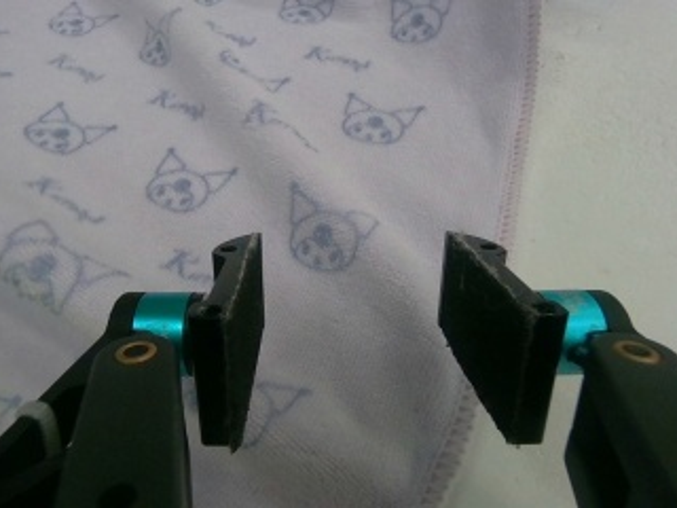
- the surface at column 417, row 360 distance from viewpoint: 120 millimeters
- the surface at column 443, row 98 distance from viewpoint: 176 millimeters
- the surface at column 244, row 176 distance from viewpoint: 153 millimeters
